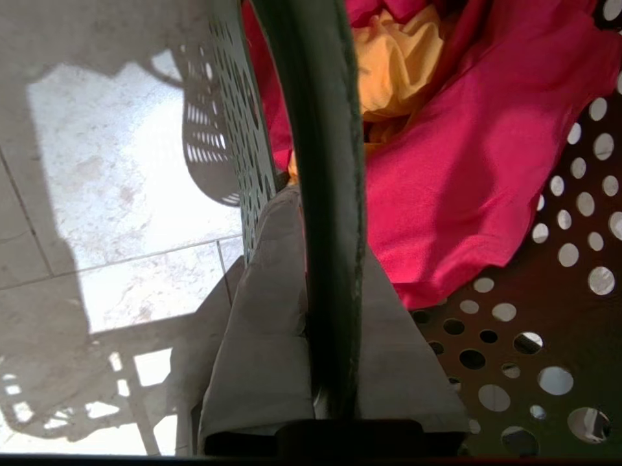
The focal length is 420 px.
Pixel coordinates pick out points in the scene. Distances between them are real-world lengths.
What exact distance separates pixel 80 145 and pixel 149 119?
89 millimetres

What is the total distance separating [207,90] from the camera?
0.511 m

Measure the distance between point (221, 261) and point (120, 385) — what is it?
0.256 meters

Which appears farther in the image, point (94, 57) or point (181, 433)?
point (181, 433)

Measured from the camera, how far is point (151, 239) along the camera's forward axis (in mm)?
558

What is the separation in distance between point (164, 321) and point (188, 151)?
0.259 metres

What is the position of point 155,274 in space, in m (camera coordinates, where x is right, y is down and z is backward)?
(-0.222, 0.058, -0.579)

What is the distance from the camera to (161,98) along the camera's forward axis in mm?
496

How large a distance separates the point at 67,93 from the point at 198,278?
0.294 metres

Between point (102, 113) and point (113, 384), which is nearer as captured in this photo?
point (102, 113)

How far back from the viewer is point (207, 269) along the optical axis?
604mm

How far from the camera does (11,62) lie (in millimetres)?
426

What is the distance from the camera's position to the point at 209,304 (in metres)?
0.627

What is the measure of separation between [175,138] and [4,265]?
27.7 cm

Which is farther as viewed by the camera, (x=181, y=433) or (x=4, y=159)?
(x=181, y=433)

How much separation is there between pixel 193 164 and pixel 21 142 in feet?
0.659

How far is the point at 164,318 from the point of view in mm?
609

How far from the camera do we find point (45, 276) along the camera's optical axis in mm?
525

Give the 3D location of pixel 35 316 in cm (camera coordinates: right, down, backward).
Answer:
(-38.0, 11.6, -54.1)

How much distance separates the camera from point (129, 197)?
52.7cm

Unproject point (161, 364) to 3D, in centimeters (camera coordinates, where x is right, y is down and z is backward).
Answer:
(-23.5, 20.5, -63.4)
